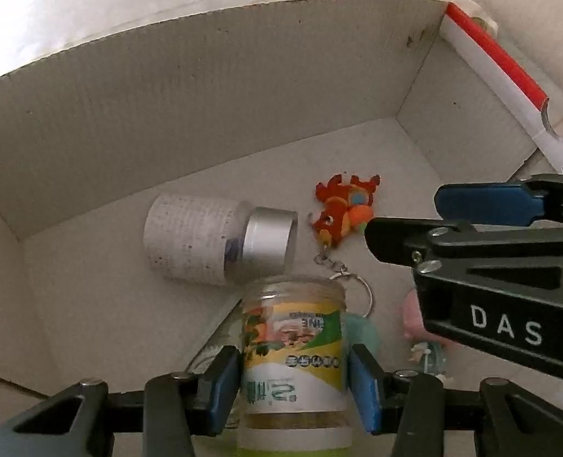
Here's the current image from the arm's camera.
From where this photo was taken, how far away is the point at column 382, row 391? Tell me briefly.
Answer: The z-distance from the camera to the point at column 382, row 391 is 10.3 centimetres.
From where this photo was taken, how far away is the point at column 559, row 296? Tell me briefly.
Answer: The z-distance from the camera to the point at column 559, row 296 is 6.8 centimetres.
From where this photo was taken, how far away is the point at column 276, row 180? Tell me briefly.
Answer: The z-distance from the camera to the point at column 276, row 180 is 24.8 centimetres.
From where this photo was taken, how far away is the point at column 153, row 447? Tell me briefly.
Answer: The z-distance from the camera to the point at column 153, row 447 is 6.6 centimetres.
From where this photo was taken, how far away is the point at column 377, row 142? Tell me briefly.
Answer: The z-distance from the camera to the point at column 377, row 142 is 27.6 centimetres.
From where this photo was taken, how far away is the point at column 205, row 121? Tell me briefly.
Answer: The z-distance from the camera to the point at column 205, row 121 is 21.3 centimetres.
